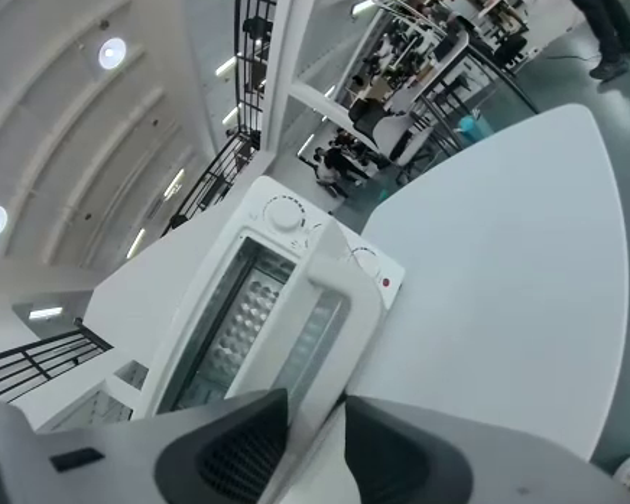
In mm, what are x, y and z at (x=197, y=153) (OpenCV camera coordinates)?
(-4694, -4080, 8031)

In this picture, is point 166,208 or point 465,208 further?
point 166,208

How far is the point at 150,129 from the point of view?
5.337m

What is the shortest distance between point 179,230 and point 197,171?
618.7 centimetres

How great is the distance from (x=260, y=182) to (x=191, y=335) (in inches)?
8.50

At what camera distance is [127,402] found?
2.232m

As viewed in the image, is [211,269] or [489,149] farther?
[489,149]

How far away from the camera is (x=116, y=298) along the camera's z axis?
3199mm

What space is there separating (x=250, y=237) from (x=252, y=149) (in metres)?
7.082

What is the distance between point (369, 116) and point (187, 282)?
12.832 ft

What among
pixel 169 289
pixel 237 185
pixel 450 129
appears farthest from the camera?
pixel 237 185

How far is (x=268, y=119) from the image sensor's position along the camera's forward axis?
4830mm

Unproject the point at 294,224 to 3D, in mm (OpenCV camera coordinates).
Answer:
(-26, -35, 275)

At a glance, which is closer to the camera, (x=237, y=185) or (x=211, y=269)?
(x=211, y=269)

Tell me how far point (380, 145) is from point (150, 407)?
8.112 ft

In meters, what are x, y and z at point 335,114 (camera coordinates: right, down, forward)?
(0.389, -2.604, 3.873)

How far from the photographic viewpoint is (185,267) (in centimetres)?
364.5

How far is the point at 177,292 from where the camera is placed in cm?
351.3

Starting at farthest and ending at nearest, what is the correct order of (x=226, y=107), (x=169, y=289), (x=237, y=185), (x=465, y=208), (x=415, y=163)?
(x=226, y=107) > (x=237, y=185) > (x=169, y=289) > (x=415, y=163) > (x=465, y=208)

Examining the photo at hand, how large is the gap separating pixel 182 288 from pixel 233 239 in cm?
405.6

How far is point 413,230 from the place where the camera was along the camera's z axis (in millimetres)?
422

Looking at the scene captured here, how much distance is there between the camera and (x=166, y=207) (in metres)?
7.766

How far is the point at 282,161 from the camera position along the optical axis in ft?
23.260
